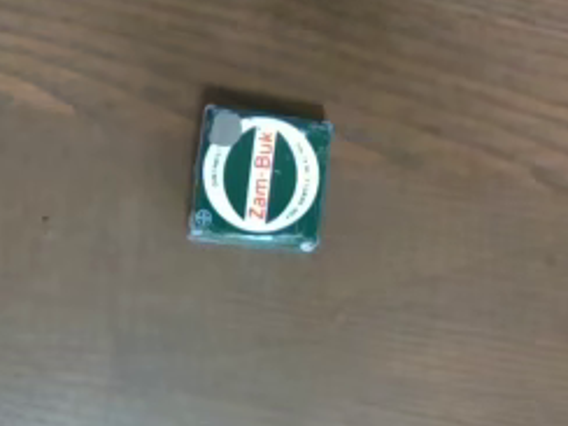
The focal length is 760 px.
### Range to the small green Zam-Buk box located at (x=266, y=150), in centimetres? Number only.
36.3

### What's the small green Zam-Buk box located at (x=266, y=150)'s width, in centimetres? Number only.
6.1

